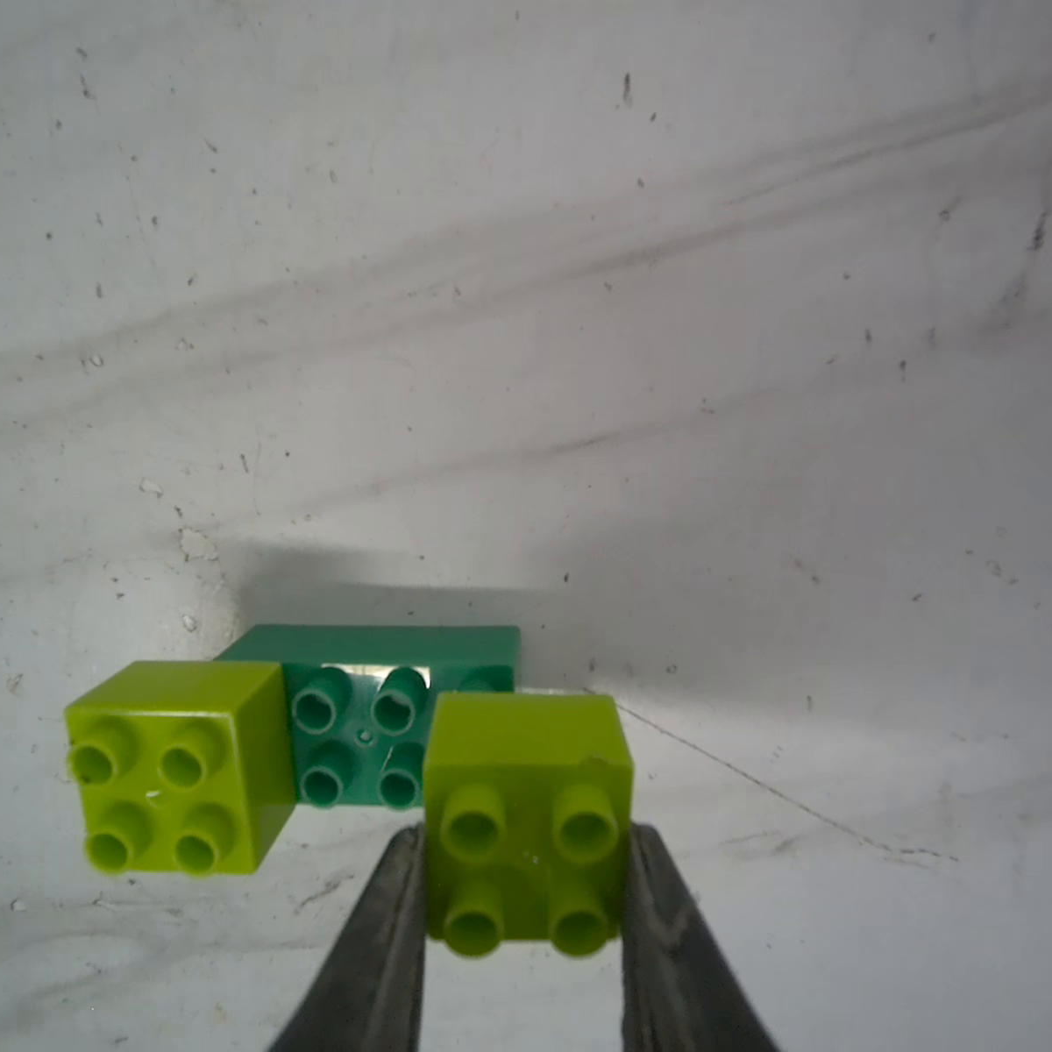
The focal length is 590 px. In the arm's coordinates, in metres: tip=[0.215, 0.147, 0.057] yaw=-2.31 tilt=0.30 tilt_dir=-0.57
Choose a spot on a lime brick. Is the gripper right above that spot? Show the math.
Lime brick: pixel (526, 766)
Where the gripper would land: (535, 861)
Gap right in the image ~ -0.001 m
Gap up in the image ~ 0.021 m
Image right, in the arm's axes = (cos(yaw), sin(yaw)) = (cos(-2.31), sin(-2.31)) = (-0.674, -0.739)
Image up, in the arm's axes = (-sin(yaw), cos(yaw)) = (0.739, -0.674)
Move = gap right * image right + gap up * image up = -0.001 * (-0.674, -0.739) + 0.021 * (0.739, -0.674) = (0.016, -0.013) m
Target = tip + move = (0.215, 0.147) + (0.016, -0.013) = (0.231, 0.134) m
Distance to move = sqrt(0.016**2 + (-0.013)**2) = 0.021 m
Lined up (within 0.02 m)? 0.021 >= 0.02, so no
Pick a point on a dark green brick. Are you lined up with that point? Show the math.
Dark green brick: pixel (345, 757)
Where the gripper would land: (535, 861)
Gap right in the image ~ -0.040 m
Gap up in the image ~ 0.002 m
Image right, in the arm's axes = (cos(yaw), sin(yaw)) = (cos(-2.31), sin(-2.31)) = (-0.674, -0.739)
Image up, in the arm's axes = (-sin(yaw), cos(yaw)) = (0.739, -0.674)
Move = gap right * image right + gap up * image up = -0.040 * (-0.674, -0.739) + 0.002 * (0.739, -0.674) = (0.028, 0.028) m
Target = tip + move = (0.215, 0.147) + (0.028, 0.028) = (0.243, 0.175) m
Distance to move = sqrt(0.028**2 + 0.028**2) = 0.040 m
Lined up (within 0.02 m)? 0.040 >= 0.02, so no
